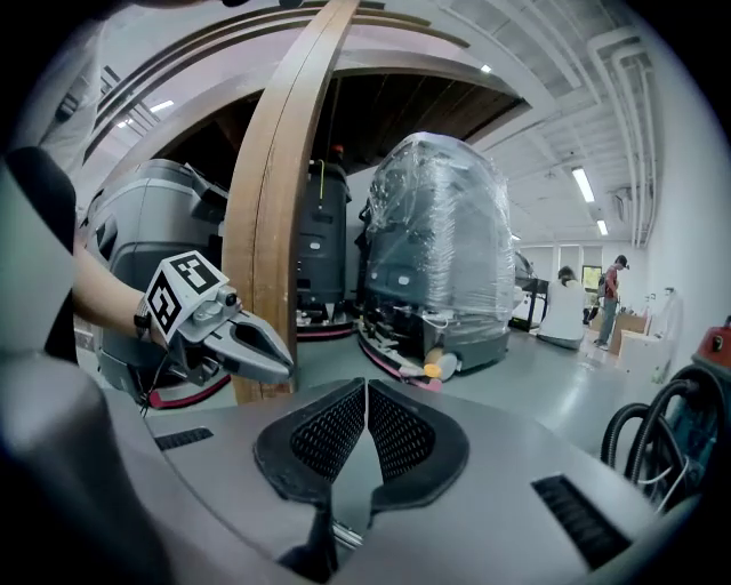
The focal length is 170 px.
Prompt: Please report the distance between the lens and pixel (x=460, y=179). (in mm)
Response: 558 mm

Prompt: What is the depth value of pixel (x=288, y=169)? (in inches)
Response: 12.2 in

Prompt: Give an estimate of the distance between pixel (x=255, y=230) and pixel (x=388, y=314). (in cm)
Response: 64.4 cm

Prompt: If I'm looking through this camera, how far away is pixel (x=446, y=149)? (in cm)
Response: 54.4 cm

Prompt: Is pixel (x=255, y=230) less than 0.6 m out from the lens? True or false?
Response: true

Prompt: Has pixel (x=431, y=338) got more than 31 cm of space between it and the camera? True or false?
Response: true

